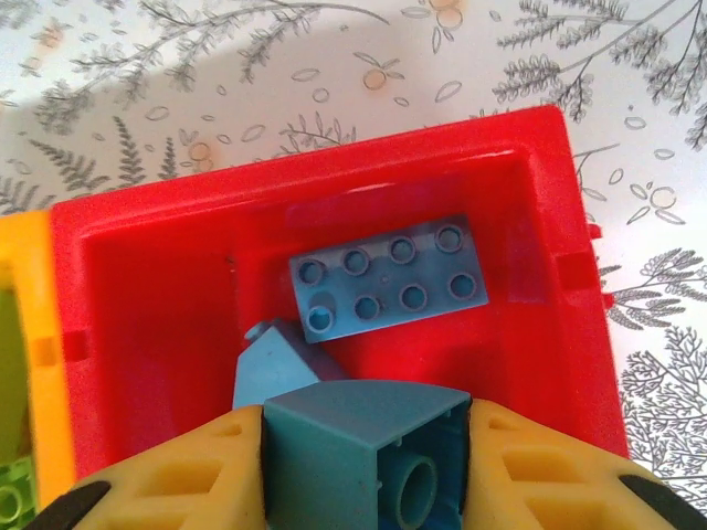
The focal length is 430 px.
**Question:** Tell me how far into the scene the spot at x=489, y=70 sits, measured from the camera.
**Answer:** 166 mm

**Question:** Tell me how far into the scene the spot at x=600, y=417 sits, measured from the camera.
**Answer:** 87 mm

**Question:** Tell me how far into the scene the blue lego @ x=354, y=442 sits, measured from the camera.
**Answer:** 70 mm

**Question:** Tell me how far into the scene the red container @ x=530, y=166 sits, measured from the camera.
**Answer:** 88 mm

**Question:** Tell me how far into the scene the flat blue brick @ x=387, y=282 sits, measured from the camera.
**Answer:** 144 mm

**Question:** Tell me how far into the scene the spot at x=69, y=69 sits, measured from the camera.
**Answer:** 193 mm

